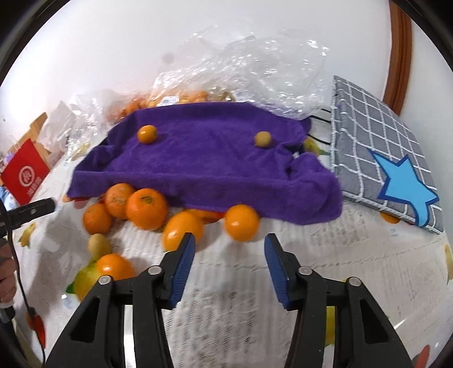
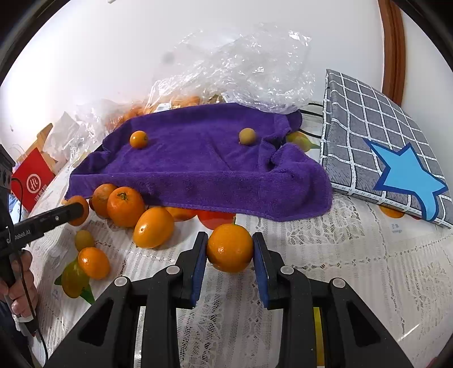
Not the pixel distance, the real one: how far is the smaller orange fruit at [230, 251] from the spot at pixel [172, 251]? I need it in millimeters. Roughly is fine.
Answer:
69
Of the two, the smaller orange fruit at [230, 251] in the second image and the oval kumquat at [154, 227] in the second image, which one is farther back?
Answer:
oval kumquat
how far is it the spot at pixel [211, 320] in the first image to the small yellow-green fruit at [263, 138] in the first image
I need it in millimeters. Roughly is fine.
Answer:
223
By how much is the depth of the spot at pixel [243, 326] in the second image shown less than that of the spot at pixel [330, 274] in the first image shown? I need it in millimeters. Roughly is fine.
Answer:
33
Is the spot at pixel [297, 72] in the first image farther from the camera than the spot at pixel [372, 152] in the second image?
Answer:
yes
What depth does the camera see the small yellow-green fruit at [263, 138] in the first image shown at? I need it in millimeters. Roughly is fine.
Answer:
233
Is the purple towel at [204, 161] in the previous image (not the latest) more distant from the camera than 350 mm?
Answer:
no
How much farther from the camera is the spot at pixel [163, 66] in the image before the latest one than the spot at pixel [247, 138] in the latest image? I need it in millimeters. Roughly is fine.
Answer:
119
